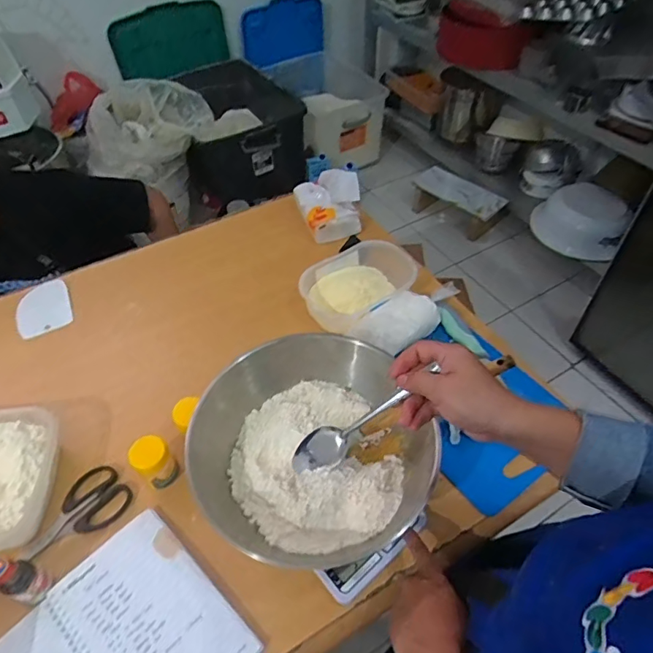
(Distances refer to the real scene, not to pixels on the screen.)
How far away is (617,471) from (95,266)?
0.835 m

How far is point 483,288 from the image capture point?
1948mm

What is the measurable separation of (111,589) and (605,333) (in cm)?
174.8

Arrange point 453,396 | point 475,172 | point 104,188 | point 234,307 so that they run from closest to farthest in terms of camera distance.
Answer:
1. point 453,396
2. point 234,307
3. point 104,188
4. point 475,172

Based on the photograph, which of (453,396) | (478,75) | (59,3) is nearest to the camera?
(453,396)

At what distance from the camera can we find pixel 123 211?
1.178 meters

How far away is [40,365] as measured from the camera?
769 mm

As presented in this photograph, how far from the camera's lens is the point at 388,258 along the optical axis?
2.734 feet

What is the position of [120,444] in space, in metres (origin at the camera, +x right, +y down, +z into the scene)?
(-0.278, 0.160, 0.662)

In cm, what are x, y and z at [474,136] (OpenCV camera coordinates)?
(65.6, -84.3, 216.9)

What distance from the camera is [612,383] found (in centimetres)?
156.4

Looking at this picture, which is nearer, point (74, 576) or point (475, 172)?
point (74, 576)

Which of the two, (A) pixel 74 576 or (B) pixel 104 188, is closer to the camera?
(A) pixel 74 576

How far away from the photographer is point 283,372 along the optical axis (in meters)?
0.629

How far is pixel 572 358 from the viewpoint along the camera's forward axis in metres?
1.671

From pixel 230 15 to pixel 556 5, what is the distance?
1.279m

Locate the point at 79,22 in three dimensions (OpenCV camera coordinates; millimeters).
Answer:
(-936, -1152, 1853)

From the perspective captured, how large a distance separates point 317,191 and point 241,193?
3.933ft

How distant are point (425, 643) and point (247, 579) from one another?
0.754 ft

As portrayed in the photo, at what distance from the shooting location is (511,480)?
60.5 centimetres

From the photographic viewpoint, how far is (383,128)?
2245mm

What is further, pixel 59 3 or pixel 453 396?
pixel 59 3

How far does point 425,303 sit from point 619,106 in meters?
1.248
